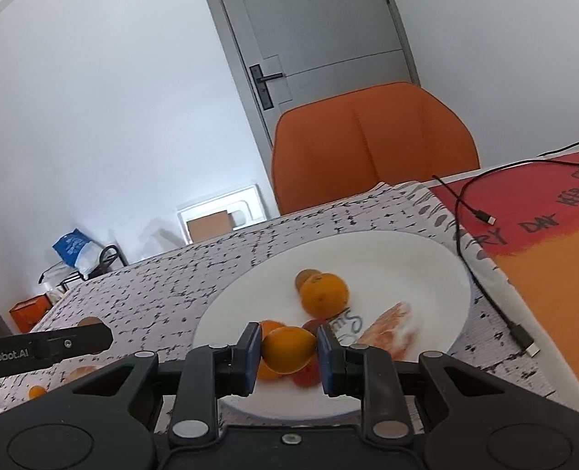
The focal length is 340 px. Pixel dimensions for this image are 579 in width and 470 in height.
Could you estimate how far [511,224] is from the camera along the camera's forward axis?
31.4 centimetres

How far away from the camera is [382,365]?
0.084 metres

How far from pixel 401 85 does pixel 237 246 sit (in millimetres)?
578

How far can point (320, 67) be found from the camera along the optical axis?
150.8 centimetres

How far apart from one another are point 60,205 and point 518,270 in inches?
88.99

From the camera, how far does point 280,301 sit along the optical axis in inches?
11.69

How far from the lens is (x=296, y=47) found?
1470 mm

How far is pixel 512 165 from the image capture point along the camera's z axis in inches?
17.94

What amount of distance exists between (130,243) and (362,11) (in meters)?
1.803

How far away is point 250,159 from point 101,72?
994 mm

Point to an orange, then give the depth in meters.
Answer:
(288, 349), 0.118 meters

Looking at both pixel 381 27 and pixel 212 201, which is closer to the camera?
pixel 381 27

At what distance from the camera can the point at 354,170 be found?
2.459 ft

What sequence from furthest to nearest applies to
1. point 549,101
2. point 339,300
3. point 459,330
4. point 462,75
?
point 462,75 → point 549,101 → point 339,300 → point 459,330

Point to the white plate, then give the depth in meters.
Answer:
(419,267), 0.254 meters

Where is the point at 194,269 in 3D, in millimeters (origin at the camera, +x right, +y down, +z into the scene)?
(-129, 47, 451)

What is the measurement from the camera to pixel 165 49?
1.475 metres

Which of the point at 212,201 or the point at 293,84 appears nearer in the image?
the point at 293,84

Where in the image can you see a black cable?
[520, 336]

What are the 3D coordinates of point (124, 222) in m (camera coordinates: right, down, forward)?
(-0.966, -0.081, 1.834)
